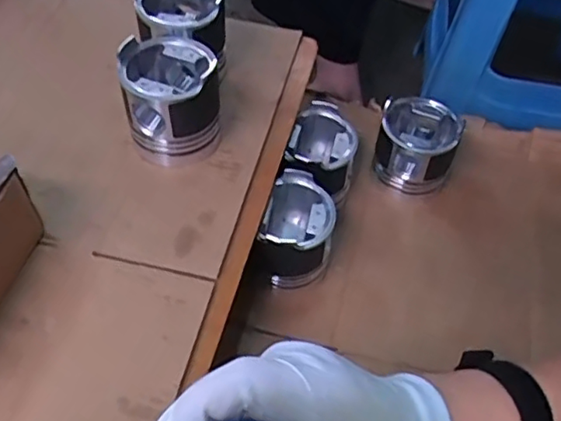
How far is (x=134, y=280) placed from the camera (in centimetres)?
55.9

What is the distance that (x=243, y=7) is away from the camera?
4.474 feet

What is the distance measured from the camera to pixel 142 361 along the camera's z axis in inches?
20.22

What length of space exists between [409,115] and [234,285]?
344 millimetres

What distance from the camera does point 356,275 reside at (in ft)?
2.313

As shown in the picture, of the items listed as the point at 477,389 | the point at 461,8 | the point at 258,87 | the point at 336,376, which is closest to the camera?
the point at 336,376

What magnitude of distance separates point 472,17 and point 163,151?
56.3 centimetres

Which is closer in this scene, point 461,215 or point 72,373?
point 72,373

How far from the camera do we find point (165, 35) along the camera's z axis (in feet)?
2.124

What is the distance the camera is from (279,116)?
69.9 centimetres

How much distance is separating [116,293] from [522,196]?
1.802 feet

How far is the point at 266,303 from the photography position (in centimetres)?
68.7

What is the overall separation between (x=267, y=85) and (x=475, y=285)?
0.354 m

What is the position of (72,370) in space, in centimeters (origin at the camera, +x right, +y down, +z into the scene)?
(-17.5, 13.4, 50.5)

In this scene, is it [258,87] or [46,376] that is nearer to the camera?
[46,376]

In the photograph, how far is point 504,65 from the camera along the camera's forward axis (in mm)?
1294

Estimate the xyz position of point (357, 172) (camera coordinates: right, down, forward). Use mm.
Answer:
(103, -50, 797)

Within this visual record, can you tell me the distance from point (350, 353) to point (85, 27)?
1.716 ft

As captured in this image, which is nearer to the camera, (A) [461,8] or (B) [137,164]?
(B) [137,164]

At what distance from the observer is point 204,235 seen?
1.943 feet

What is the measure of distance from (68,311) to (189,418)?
33.3cm

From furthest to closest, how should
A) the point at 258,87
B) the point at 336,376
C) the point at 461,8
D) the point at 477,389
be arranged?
the point at 461,8 > the point at 258,87 > the point at 477,389 > the point at 336,376

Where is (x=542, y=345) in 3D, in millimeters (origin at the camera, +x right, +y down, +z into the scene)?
(301, 155, 691)
